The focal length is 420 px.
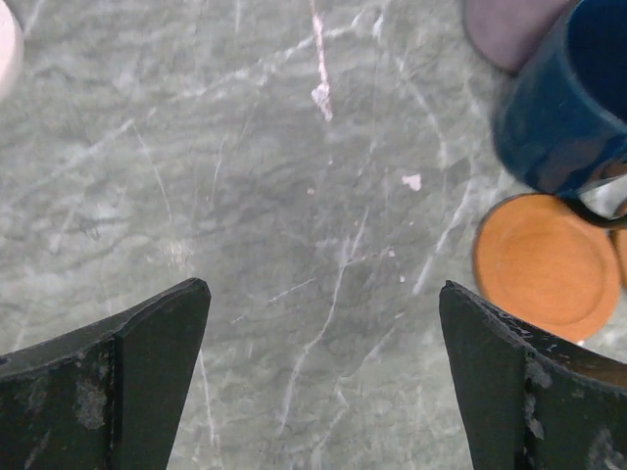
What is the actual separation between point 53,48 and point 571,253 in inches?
13.57

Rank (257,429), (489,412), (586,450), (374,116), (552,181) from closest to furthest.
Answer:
(586,450)
(489,412)
(257,429)
(552,181)
(374,116)

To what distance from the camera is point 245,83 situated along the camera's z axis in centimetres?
27.4

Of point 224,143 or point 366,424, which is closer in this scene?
point 366,424

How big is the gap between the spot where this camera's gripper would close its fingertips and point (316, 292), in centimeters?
9.0

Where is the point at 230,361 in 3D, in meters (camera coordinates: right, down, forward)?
(-0.043, 0.067, 0.226)

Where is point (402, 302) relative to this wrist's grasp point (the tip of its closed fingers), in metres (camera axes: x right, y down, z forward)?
(0.048, 0.020, 0.090)

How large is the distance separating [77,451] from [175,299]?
49 mm

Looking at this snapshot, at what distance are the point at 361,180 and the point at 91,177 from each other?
0.157 meters

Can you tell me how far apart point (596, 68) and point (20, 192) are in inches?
13.64

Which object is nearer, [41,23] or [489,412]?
[489,412]

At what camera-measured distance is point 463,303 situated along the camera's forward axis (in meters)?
0.118

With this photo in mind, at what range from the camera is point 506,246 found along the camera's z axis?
0.244m

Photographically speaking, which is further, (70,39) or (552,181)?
(70,39)

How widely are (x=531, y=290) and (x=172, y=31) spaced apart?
0.911 feet

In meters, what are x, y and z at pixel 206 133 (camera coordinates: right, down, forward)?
(-0.065, -0.062, 0.263)

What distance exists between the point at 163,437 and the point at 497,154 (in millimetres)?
243

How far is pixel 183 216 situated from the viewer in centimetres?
24.7

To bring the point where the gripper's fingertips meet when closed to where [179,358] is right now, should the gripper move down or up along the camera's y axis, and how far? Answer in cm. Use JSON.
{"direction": "down", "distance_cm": 1.8}

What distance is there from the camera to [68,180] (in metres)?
0.250

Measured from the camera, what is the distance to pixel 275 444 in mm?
216

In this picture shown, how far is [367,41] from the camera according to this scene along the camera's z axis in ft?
0.944

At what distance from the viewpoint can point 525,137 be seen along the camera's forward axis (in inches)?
9.16

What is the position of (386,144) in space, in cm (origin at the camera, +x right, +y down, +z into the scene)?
(4.7, -5.7, 26.6)

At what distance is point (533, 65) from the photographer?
0.215m

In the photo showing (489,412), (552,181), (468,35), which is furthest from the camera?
(468,35)

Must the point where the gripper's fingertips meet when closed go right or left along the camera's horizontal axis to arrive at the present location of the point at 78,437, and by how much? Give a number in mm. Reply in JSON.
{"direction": "left", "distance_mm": 46}
